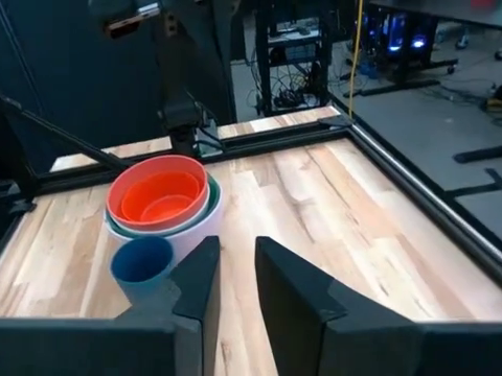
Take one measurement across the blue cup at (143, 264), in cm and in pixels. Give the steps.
Actual span ~ 7.5 cm
Edge pixels: (118, 282), (171, 246)
Apparent span = sqrt((171 - 118)**2 + (282 - 246)**2) = 64 px
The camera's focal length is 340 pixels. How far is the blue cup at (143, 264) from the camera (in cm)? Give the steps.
Distance from the camera = focal length * actual span / apparent span = 340 * 7.5 / 64 = 39.8 cm
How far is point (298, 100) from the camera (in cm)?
294.5
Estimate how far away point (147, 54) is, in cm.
140.0
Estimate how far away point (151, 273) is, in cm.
44.1
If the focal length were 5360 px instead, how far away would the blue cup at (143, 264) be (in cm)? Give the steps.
Distance from the camera = focal length * actual span / apparent span = 5360 * 7.5 / 64 = 628.1 cm
